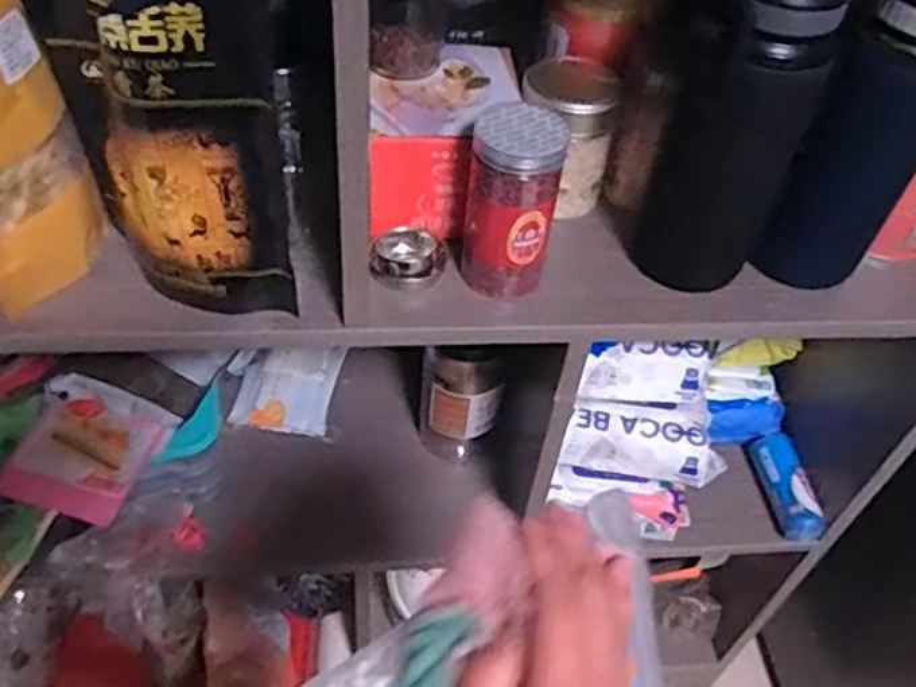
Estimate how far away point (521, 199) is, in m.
0.52
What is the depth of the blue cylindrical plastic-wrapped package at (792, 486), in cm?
86.2
